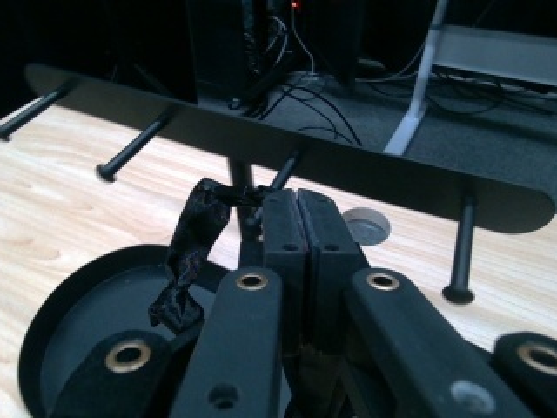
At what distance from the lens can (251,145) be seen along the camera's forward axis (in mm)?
161

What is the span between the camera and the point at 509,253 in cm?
34.1

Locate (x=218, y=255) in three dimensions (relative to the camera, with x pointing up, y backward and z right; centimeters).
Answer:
(-4.3, -35.2, -5.6)

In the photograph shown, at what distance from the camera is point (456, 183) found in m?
0.133

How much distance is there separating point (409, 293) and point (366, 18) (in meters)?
2.087

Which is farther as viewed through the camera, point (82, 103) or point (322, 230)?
point (82, 103)

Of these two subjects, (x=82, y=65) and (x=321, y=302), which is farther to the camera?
(x=82, y=65)

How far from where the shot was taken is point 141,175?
440mm

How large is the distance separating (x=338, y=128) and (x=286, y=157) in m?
1.517

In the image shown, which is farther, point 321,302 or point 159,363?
point 321,302

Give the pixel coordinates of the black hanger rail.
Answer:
(382,178)

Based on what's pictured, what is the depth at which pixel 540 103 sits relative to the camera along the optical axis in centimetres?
170.0

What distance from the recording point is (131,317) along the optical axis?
0.306m

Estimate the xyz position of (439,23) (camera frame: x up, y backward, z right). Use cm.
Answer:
(66.0, -136.0, 57.1)

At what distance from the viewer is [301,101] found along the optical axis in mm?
1781

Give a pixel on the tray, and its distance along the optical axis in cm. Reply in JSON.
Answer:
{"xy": [60, 321], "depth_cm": 30.3}

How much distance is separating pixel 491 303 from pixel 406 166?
22.9cm

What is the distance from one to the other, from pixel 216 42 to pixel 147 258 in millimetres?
1385

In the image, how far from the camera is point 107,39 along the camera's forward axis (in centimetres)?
142.9
